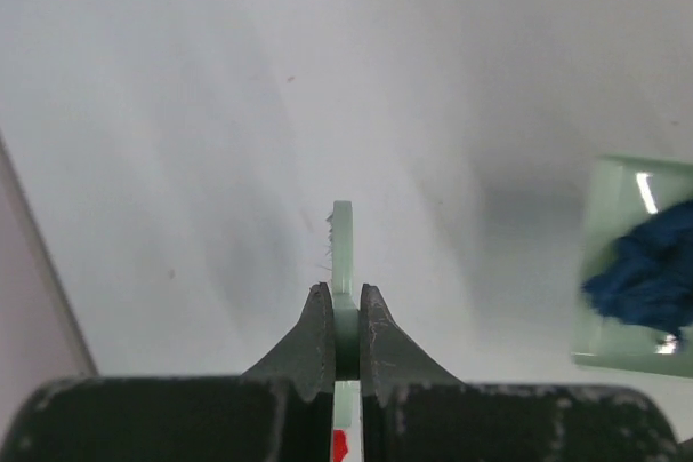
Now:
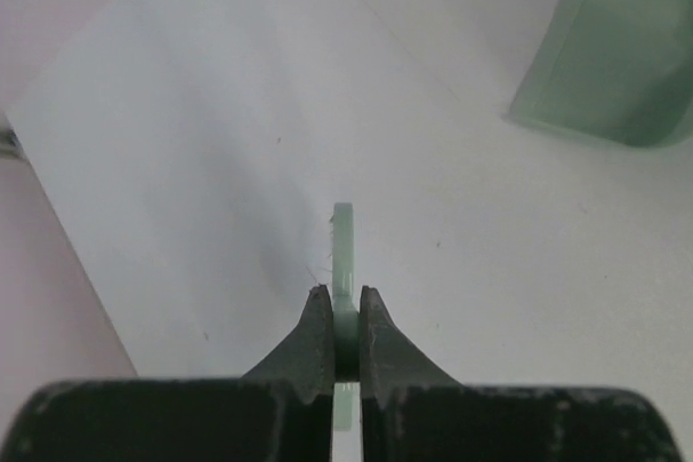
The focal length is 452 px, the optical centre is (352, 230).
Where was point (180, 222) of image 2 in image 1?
[158, 148]
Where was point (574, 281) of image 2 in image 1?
[556, 249]
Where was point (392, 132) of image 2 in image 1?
[407, 91]
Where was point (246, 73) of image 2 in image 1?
[261, 7]
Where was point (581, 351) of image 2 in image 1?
[555, 312]
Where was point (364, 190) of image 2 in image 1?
[372, 142]
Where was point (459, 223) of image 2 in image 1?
[460, 185]
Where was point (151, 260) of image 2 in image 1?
[112, 185]
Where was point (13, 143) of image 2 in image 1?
out of view
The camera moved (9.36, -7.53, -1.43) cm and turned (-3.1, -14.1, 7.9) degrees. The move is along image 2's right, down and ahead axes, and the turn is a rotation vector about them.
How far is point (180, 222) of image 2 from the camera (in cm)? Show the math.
In image 1: (158, 148)
Lens distortion: small
Without the rotation = (158, 148) rotated by (3.1, 14.1, -7.9) degrees = (268, 148)
Parallax in x = 268 - 180 = 88 px
Pixels from centre = 268 - 352 = -84 px
Depth = (focal length * move right - pixels from centre * move ahead) / parallax = (452 * 9.36 - (-84) * (-1.43)) / 88 = (4230.72 - 120.12) / 88 = 4110.6 / 88 = 46.7 cm
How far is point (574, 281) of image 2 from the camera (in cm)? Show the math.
In image 1: (556, 249)
Lens distortion: small
Without the rotation = (556, 249) rotated by (3.1, 14.1, -7.9) degrees = (709, 184)
Parallax in x = 709 - 574 = 135 px
Pixels from centre = 709 - 352 = 357 px
Depth = (focal length * move right - pixels from centre * move ahead) / parallax = (452 * 9.36 - 357 * (-1.43)) / 135 = (4230.72 - (-510.51)) / 135 = 4741.23 / 135 = 35.1 cm
